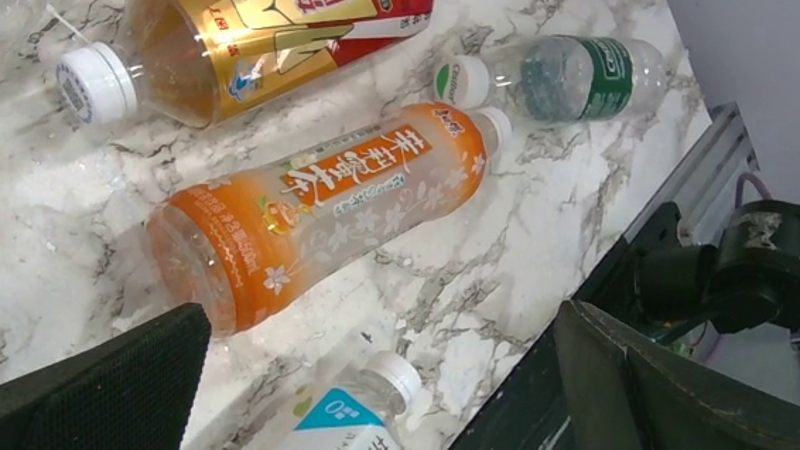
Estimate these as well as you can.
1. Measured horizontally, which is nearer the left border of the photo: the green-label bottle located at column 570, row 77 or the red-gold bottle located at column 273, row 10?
the red-gold bottle
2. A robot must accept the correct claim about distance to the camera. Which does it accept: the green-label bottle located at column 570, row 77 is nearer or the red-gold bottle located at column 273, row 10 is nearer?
the red-gold bottle is nearer
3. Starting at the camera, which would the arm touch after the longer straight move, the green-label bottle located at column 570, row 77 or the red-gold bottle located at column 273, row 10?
the green-label bottle
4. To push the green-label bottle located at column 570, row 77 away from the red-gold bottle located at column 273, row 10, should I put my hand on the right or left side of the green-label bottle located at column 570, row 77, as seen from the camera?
left
